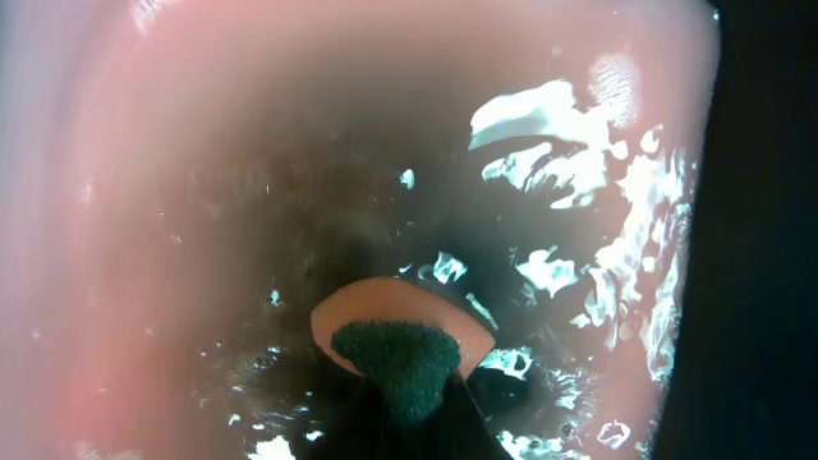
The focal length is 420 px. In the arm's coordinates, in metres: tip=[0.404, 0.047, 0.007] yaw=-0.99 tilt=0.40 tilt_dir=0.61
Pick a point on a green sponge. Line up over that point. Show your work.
Green sponge: at (404, 353)
Spot straight below the gripper: (406, 364)
Error right in the picture ≈ 0.000 m
Error up in the picture ≈ 0.011 m
Picture right, in the arm's axes = (cos(yaw), sin(yaw)) = (cos(-0.99), sin(-0.99)) = (0.549, -0.836)
Picture up, in the arm's axes = (-sin(yaw), cos(yaw)) = (0.836, 0.549)
Move = error right * picture right + error up * picture up = 0.000 * (0.549, -0.836) + 0.011 * (0.836, 0.549) = (0.009, 0.006) m
Goal = tip + move = (0.404, 0.047) + (0.009, 0.006) = (0.413, 0.053) m
Length of the move = sqrt(0.009^2 + 0.006^2) = 0.011 m
Lined up before moving (within 0.02 m)? 0.011 < 0.02, so yes
